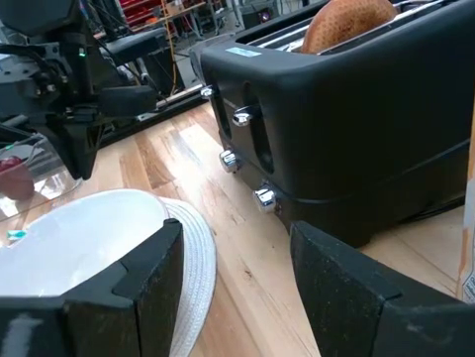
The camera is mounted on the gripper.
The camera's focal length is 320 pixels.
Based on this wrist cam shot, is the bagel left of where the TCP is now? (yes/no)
no

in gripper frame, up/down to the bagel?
On the wrist cam picture, the bagel is away from where the fingers aim, vertically, by 90 mm up.

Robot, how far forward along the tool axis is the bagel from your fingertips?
In the pointing direction, the distance still to close between the jaws and the bagel is 219 mm.

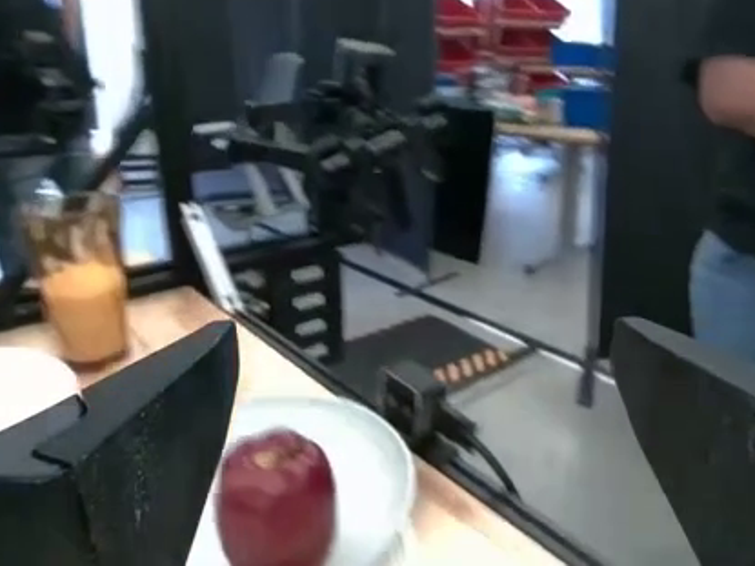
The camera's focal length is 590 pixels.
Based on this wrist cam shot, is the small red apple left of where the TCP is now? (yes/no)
yes

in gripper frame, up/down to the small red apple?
On the wrist cam picture, the small red apple is away from where the fingers aim, vertically, by 156 mm down.

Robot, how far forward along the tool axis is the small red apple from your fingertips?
In the pointing direction, the distance still to close between the jaws and the small red apple is 138 mm.

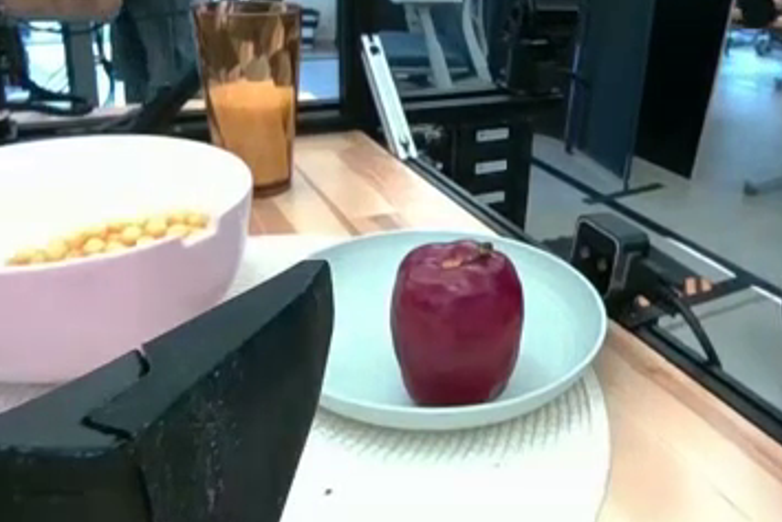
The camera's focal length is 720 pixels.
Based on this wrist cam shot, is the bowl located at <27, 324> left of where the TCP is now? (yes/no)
yes

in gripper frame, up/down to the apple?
On the wrist cam picture, the apple is away from where the fingers aim, vertically, by 110 mm down.

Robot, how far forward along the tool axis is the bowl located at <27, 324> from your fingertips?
In the pointing direction, the distance still to close between the jaws and the bowl located at <27, 324> is 171 mm.

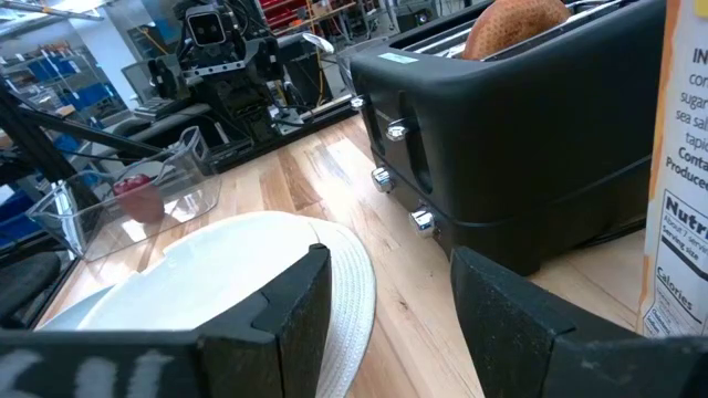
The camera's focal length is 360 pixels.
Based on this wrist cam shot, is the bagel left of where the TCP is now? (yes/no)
no

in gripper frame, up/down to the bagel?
On the wrist cam picture, the bagel is away from where the fingers aim, vertically, by 90 mm up.

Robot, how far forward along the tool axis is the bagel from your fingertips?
In the pointing direction, the distance still to close between the jaws and the bagel is 219 mm.

